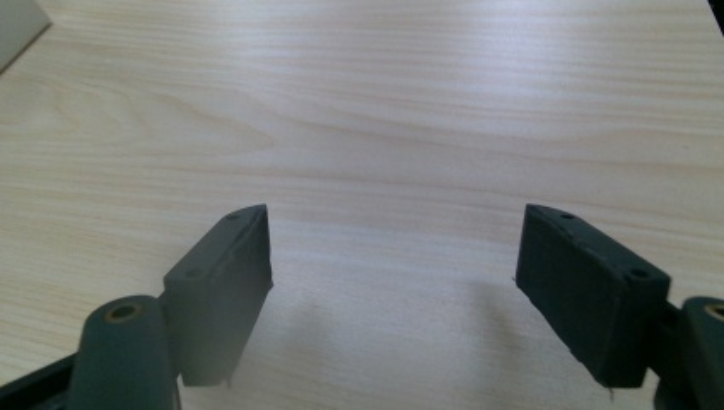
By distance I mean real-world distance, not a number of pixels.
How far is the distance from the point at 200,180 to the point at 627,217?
6.46 inches

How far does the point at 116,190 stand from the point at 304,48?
110 mm

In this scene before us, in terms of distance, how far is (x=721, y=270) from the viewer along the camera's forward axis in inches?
4.86

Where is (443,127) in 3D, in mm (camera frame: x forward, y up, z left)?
(159, 33, -35)

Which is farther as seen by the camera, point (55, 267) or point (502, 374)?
point (55, 267)

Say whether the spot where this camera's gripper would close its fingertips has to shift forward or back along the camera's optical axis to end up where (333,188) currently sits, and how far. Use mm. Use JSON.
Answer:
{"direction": "forward", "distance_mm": 34}

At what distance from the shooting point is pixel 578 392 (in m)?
0.108

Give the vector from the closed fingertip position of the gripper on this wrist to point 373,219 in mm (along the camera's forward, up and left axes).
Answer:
(27, 1, 4)

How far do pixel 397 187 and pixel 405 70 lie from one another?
0.065m

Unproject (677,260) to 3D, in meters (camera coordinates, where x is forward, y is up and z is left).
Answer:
(0.126, -0.019, -0.108)

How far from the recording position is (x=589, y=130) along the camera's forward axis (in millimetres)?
154

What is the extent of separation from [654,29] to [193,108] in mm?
226

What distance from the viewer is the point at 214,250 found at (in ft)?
0.242

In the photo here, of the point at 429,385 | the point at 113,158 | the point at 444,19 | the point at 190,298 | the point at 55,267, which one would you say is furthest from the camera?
the point at 444,19

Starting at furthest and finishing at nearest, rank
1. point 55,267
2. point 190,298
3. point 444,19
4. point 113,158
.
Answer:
point 444,19
point 113,158
point 55,267
point 190,298

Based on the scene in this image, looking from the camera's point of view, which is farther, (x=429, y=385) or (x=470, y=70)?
(x=470, y=70)

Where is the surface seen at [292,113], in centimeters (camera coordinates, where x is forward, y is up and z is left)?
(16.7, 4.1, 3.1)

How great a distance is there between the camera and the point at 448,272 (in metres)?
0.127

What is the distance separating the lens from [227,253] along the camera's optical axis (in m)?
0.074

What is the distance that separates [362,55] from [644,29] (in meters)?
0.139

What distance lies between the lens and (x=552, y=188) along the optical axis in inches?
5.57

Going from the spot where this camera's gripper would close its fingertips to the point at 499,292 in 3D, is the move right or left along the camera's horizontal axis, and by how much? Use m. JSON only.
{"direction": "right", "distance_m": 0.037}

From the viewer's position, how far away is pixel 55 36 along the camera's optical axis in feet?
0.689

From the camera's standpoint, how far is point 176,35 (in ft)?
0.668

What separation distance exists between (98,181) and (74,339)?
0.064 meters

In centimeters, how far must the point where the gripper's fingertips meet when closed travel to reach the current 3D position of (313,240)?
3.6

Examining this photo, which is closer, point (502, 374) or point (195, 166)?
point (502, 374)
